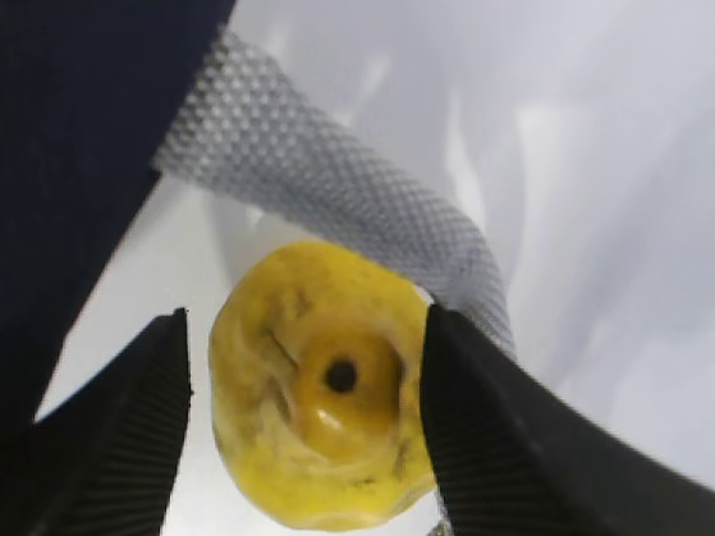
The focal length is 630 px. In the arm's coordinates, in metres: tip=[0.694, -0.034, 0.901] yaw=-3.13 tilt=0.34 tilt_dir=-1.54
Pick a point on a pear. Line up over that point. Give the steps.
Pear: pixel (321, 403)
Where the gripper would land: (302, 350)
Gap right in the picture ≈ 0.003 m
Gap up in the picture ≈ -0.010 m
Picture right, in the arm's axes = (cos(yaw), sin(yaw)) = (cos(-3.13), sin(-3.13)) = (-1.000, -0.012)
Picture up, in the arm's axes = (-sin(yaw), cos(yaw)) = (0.012, -1.000)
Move = gap right × picture right + gap up × picture up = 0.003 × (-1.000, -0.012) + (-0.010) × (0.012, -1.000) = (-0.003, 0.010) m
New position = tip + move = (0.694, -0.034) + (-0.003, 0.010) = (0.691, -0.024) m
Length of the move = √((-0.003)² + 0.010²) = 0.010 m
Already lined up (within 0.02 m)? 0.010 < 0.02, so yes
